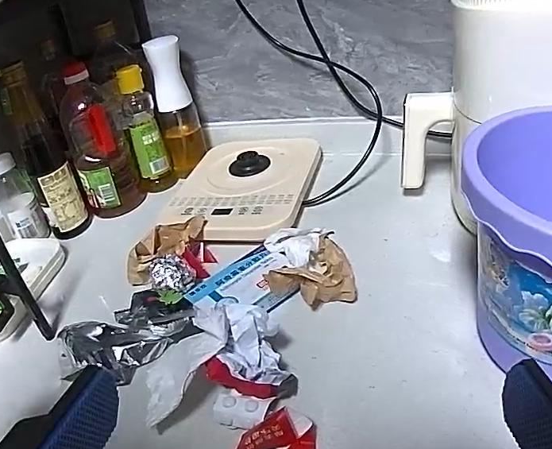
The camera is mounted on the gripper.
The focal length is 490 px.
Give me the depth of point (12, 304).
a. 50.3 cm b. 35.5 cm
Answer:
a. 50.3 cm
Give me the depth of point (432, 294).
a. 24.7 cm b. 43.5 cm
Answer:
b. 43.5 cm
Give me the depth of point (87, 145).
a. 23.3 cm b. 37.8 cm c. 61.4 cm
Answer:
c. 61.4 cm
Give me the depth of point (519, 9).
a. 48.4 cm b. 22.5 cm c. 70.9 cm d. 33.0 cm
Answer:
d. 33.0 cm
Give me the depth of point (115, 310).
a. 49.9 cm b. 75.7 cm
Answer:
a. 49.9 cm
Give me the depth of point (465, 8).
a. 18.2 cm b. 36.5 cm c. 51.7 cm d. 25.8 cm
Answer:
b. 36.5 cm
